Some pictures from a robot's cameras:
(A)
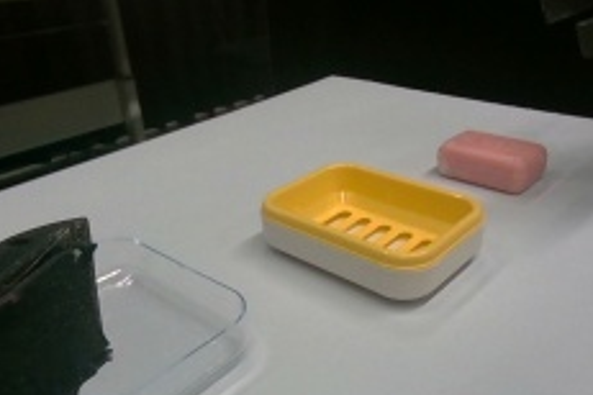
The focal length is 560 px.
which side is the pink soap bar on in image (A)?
Right.

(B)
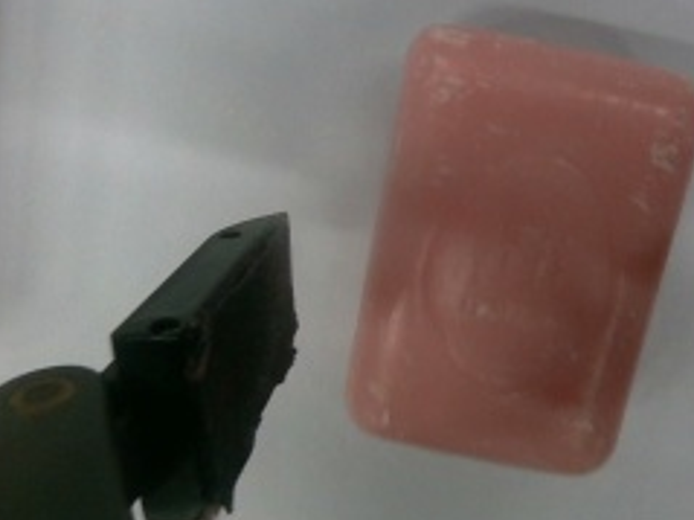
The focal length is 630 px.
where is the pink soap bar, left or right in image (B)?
Right.

